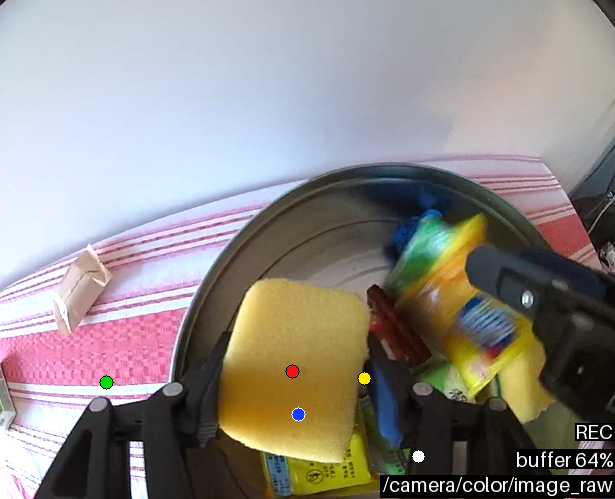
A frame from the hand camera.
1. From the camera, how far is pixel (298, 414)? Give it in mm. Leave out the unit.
72
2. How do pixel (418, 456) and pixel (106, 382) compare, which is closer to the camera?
pixel (418, 456)
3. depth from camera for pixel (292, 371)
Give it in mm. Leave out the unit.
79
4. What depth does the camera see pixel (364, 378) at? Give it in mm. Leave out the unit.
91
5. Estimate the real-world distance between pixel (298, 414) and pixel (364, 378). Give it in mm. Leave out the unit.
31
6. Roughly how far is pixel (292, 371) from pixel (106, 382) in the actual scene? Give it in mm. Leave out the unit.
166
